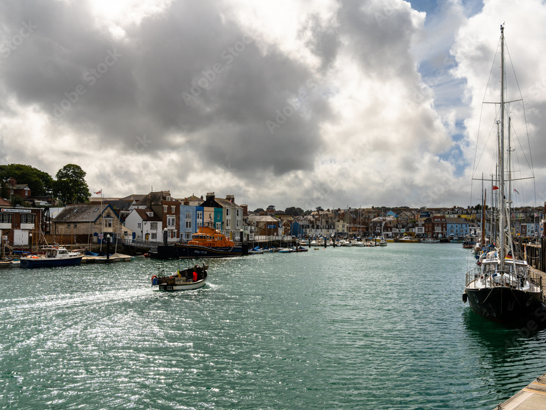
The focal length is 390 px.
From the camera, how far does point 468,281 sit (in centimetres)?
2844

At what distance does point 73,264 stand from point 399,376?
166 ft

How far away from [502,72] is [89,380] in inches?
1285

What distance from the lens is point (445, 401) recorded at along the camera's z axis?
550 inches

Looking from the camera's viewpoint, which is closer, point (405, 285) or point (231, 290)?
point (231, 290)

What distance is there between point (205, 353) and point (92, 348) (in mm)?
5438

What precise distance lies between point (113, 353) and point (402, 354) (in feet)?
44.1

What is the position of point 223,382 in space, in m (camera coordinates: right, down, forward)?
(-1.91, 6.73, 14.97)

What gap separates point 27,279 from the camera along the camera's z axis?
38950 millimetres

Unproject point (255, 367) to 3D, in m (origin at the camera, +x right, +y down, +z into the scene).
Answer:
(-0.76, 6.84, 16.62)

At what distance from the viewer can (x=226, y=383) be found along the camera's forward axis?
48.8ft

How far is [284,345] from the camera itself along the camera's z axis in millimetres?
19828

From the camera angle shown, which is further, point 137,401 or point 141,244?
point 141,244

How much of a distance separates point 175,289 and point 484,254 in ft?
176

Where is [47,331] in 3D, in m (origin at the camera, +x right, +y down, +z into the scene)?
(-12.01, 6.77, 20.62)

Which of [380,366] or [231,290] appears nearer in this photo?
[380,366]

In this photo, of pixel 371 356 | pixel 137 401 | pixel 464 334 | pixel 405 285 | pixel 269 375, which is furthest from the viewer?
pixel 405 285

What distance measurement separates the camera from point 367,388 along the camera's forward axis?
589 inches

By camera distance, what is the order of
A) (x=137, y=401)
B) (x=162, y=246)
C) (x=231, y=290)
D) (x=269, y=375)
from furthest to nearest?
(x=162, y=246)
(x=231, y=290)
(x=269, y=375)
(x=137, y=401)

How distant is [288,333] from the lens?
72.4 ft

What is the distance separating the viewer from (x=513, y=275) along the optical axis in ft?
84.0

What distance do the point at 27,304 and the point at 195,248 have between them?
45.6 metres

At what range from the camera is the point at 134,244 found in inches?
2961
